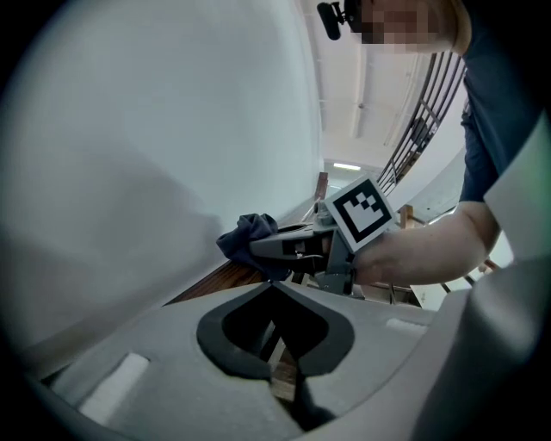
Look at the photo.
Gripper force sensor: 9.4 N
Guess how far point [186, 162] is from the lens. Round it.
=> 14 centimetres
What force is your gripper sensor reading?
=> My gripper force sensor reads 9.4 N.
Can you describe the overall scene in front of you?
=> A person in a dark blue short-sleeved top is at the right, with a gripper device at their hand that carries a black-and-white square marker. That device is holding a bunched dark cloth next to a large pale surface on the left. Dark railings and a white ceiling with a light are visible in the background.
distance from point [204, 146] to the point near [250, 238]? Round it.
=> 15 centimetres
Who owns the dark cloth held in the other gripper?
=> I can't tell from the photo who owns it.
